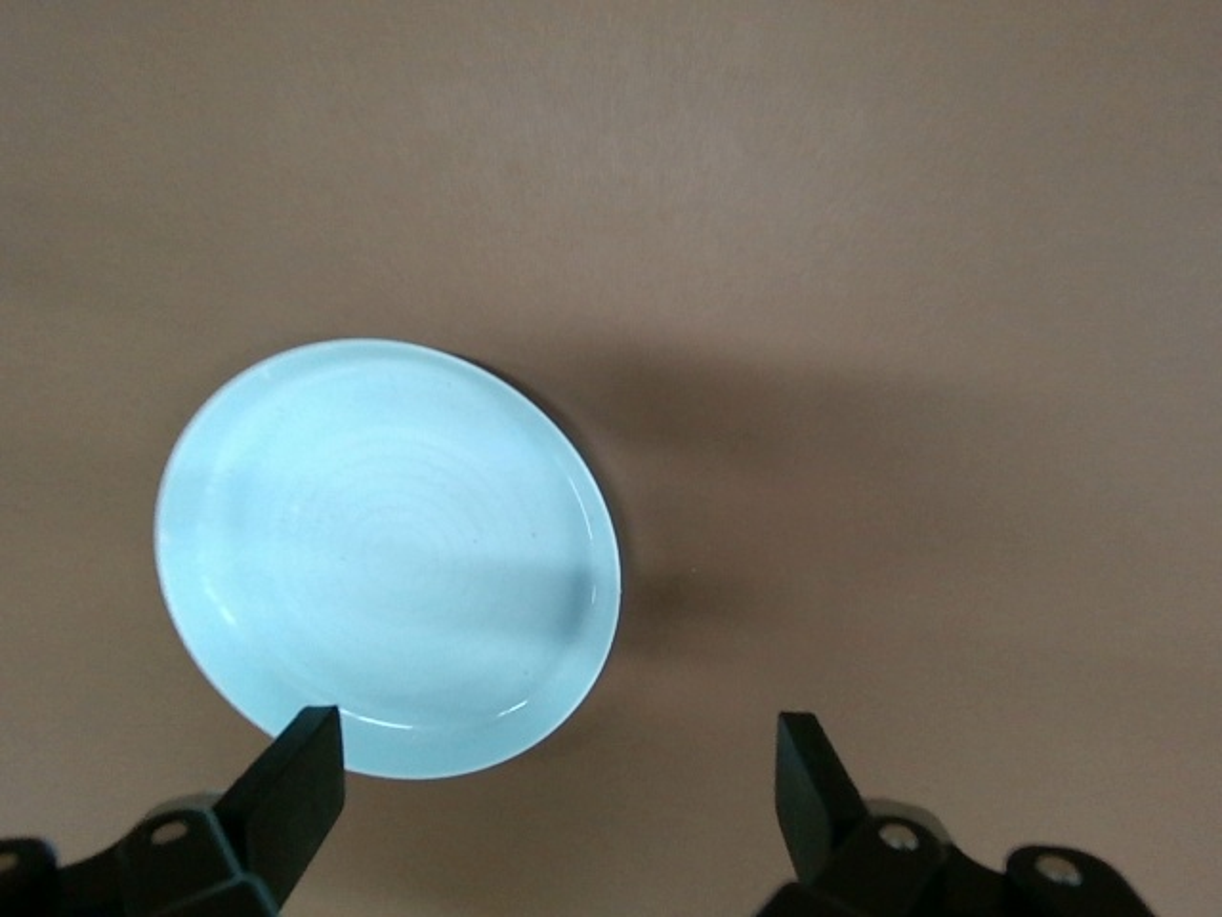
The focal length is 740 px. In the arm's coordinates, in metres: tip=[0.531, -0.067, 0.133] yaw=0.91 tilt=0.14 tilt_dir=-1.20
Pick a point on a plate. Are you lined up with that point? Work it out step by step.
Plate: pixel (388, 558)
Spot straight below the gripper: (608, 537)
Gap right in the picture: about -0.092 m
Gap up in the picture: about -0.013 m
Picture right, in the arm's axes = (cos(yaw), sin(yaw)) = (cos(0.91), sin(0.91)) = (0.614, 0.790)
Picture up, in the arm's axes = (-sin(yaw), cos(yaw)) = (-0.790, 0.614)
Move = gap right * picture right + gap up * picture up = -0.092 * (0.614, 0.790) + (-0.013) * (-0.790, 0.614) = (-0.046, -0.081) m
Goal = tip + move = (0.531, -0.067) + (-0.046, -0.081) = (0.485, -0.148) m
Length of the move = sqrt((-0.046)^2 + (-0.081)^2) = 0.093 m
Lined up (within 0.02 m)? 0.093 >= 0.02, so no
